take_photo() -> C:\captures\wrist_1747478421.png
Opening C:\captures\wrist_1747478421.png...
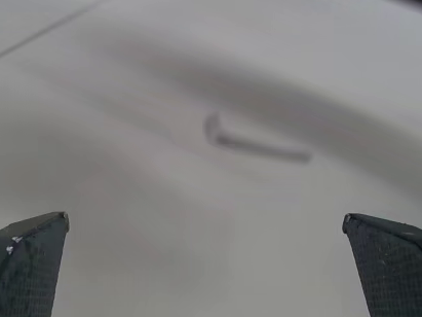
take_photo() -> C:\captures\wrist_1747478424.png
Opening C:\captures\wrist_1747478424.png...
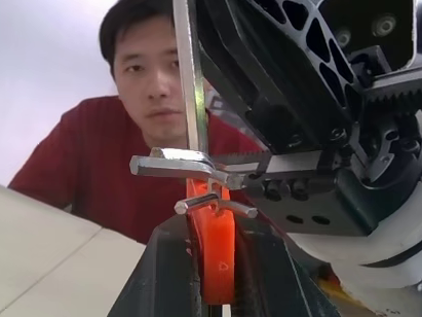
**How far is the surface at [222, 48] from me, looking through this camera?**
0.101 metres

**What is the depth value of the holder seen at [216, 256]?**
0.080 metres

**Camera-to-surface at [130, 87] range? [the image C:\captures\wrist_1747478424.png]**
0.652 metres

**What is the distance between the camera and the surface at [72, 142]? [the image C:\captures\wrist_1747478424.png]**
0.763 metres

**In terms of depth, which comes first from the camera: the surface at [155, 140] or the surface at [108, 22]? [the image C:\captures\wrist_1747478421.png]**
The surface at [155, 140]

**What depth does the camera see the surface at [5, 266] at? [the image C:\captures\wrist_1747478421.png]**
0.062 metres

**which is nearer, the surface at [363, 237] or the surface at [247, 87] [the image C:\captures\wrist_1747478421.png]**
The surface at [363, 237]

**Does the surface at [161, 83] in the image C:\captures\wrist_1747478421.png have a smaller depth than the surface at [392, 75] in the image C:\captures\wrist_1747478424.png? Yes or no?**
No

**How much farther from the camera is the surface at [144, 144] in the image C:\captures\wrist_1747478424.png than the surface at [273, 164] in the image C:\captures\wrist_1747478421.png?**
0.495 metres

